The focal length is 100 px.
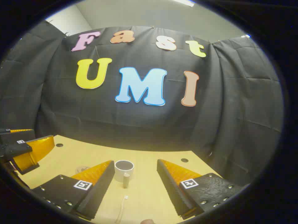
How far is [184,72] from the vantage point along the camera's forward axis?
2.243ft

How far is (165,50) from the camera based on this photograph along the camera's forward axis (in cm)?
67.2

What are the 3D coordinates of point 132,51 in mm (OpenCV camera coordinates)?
(-110, -540, 649)

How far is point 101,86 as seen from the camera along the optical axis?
64.4 cm

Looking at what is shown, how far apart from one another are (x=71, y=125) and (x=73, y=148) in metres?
0.278

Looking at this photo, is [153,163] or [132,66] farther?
[132,66]

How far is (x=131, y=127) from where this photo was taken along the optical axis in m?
0.681

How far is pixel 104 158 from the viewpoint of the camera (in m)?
0.463

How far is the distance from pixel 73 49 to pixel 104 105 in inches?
29.94

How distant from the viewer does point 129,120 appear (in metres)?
0.678

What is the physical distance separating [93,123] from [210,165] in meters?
1.087

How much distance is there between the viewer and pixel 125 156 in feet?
1.759

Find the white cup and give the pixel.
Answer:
(124, 170)

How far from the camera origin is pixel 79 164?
33.8 cm

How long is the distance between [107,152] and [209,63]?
1.183m

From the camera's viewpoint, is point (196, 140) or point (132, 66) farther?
point (196, 140)

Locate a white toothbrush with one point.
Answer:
[122, 209]

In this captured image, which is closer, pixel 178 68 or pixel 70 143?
pixel 70 143

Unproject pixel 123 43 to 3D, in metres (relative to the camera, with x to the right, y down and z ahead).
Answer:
(-0.186, -0.651, 0.634)
